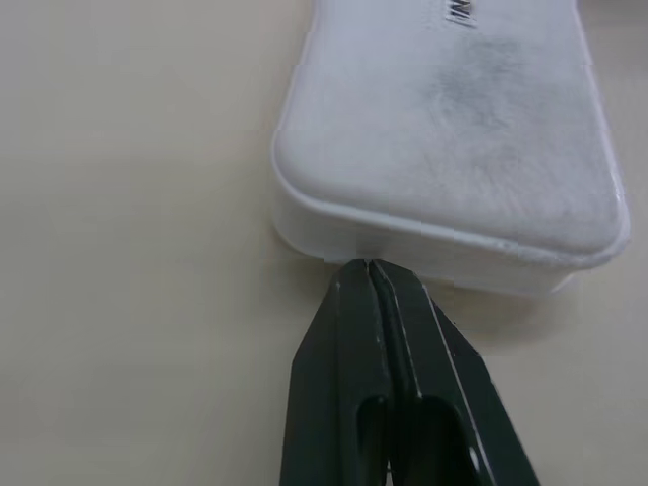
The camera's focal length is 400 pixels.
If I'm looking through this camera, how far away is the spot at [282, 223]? Around 9.9 centimetres
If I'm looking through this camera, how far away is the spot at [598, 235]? Around 8.7 centimetres
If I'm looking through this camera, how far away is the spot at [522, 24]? Around 11.8 centimetres
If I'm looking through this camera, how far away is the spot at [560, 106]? Around 10.3 centimetres
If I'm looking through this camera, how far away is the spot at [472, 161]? Around 9.1 centimetres
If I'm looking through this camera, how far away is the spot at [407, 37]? Around 11.0 centimetres
